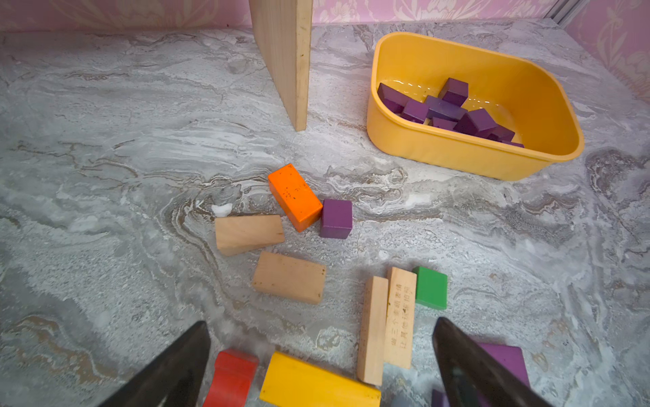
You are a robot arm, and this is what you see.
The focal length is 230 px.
Which should be considered closer to the gripper's fingertips, the small purple brick at column 477, row 123 or the green block at column 432, row 280?
Answer: The green block
Without moving the orange block at column 301, row 204, would the gripper need to be moved left to get in line with it?
Answer: Yes
Which direction on screen, down or up, brings the orange block at column 301, row 204 to the small purple brick at column 477, row 123?
Answer: Up
